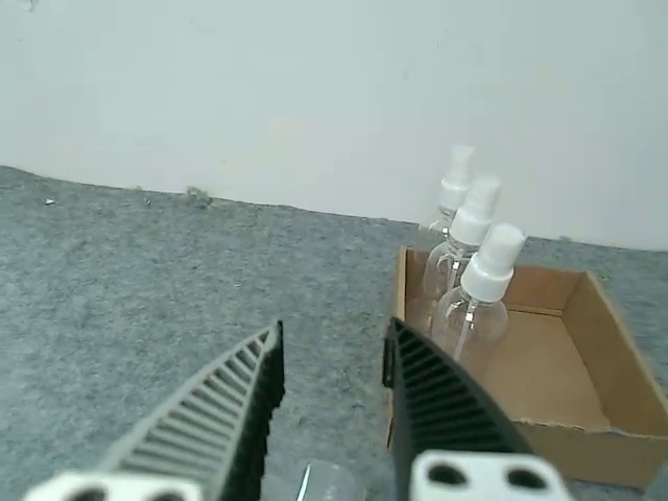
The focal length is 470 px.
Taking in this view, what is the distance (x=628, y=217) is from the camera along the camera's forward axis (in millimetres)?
495

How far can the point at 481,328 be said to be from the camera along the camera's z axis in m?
0.256

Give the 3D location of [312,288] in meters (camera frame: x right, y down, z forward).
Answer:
(-0.017, 0.031, 0.416)

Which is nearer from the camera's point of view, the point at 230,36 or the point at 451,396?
the point at 451,396

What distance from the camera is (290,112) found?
1.540 ft

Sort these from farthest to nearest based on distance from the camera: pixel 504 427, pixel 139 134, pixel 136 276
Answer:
pixel 139 134 > pixel 136 276 > pixel 504 427

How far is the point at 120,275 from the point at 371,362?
0.233 metres

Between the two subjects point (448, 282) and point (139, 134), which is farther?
point (139, 134)

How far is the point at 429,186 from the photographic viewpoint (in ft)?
1.641

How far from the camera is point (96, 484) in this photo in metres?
0.071

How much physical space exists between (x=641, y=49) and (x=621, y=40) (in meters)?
0.020

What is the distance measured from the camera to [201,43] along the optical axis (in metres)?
0.440

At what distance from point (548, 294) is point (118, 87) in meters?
0.449

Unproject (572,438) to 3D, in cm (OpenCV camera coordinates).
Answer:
(13.1, 10.1, 25.8)

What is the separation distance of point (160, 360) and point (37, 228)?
0.760ft

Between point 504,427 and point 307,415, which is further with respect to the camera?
point 307,415

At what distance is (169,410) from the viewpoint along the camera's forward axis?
0.299 ft

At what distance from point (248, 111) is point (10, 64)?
0.245m

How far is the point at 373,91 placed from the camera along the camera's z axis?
44.9cm

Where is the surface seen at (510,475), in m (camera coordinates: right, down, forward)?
(0.028, 0.035, 0.074)

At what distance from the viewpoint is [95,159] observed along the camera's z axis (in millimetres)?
525

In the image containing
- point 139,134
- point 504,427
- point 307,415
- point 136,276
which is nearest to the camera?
point 504,427

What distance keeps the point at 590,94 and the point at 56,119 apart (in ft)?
1.745
